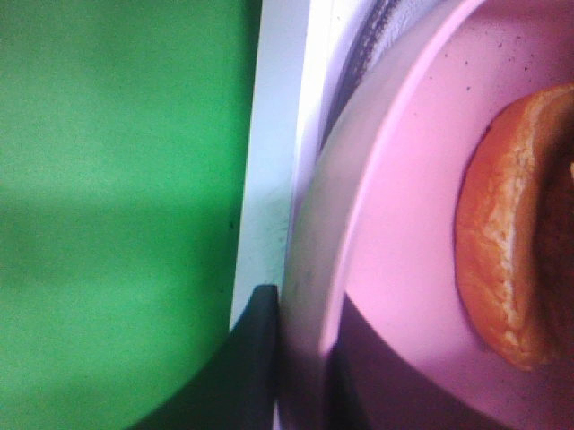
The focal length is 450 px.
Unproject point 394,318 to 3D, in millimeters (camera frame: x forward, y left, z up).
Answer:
(150, -35, -40)

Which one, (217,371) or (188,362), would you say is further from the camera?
(188,362)

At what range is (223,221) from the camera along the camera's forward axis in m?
0.17

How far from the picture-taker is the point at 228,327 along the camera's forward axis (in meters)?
0.18

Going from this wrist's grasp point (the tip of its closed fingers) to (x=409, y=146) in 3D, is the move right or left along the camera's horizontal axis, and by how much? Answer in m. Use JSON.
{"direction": "right", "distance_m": 0.039}

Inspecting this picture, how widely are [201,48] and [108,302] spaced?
3.57 inches

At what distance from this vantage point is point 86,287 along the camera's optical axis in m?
0.14

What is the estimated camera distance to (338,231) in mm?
87

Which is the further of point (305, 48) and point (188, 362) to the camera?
point (188, 362)

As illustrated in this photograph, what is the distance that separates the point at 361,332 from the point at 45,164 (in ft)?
0.34

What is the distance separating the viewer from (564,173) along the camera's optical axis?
148 mm

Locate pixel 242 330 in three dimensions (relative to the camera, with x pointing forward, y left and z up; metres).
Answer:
(0.090, 0.009, -0.026)

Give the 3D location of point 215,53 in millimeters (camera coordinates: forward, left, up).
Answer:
(159, 25, 51)

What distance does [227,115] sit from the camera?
0.541 feet

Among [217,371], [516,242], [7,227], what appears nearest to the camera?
[217,371]

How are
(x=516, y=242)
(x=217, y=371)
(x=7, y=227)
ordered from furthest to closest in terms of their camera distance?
(x=516, y=242), (x=7, y=227), (x=217, y=371)

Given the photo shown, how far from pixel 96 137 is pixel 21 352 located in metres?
0.07

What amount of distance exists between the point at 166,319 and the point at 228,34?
10.4 centimetres

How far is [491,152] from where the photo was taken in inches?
6.04

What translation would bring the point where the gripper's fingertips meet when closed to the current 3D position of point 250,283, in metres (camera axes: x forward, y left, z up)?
(0.026, 0.012, 0.004)

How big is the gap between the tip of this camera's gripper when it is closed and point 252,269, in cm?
3.0

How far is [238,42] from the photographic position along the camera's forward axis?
0.538ft

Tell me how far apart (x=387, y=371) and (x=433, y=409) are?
0.044 feet

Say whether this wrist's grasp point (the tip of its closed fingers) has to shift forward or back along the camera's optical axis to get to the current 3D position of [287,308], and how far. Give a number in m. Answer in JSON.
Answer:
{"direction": "back", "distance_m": 0.025}

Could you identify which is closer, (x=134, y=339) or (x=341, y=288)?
(x=341, y=288)

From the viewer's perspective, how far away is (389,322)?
0.487 ft
